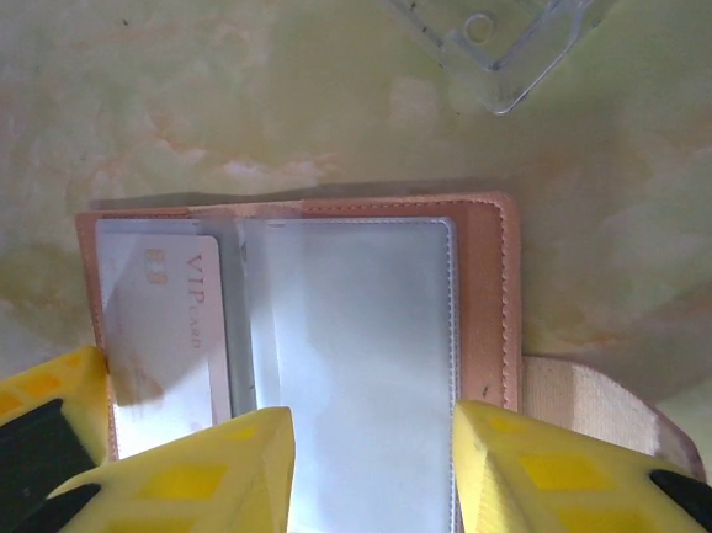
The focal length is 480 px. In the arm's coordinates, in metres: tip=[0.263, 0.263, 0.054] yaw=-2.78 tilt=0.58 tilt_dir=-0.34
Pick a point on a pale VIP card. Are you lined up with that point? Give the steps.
Pale VIP card: at (169, 312)
Going straight down, the gripper lands at: (435, 365)
Offset right in the picture ≈ -0.091 m
Offset up in the picture ≈ 0.009 m
Picture right, in the arm's axes = (cos(yaw), sin(yaw)) = (cos(-2.78), sin(-2.78)) = (-0.935, -0.354)
Picture up, in the arm's axes = (-sin(yaw), cos(yaw)) = (0.354, -0.935)
Move = offset right × picture right + offset up × picture up = -0.091 × (-0.935, -0.354) + 0.009 × (0.354, -0.935) = (0.088, 0.024) m
Goal = tip + move = (0.263, 0.263) + (0.088, 0.024) = (0.351, 0.287) m
Length of the move = √(0.088² + 0.024²) = 0.091 m
Lined up (within 0.02 m)? 0.091 ≥ 0.02, so no
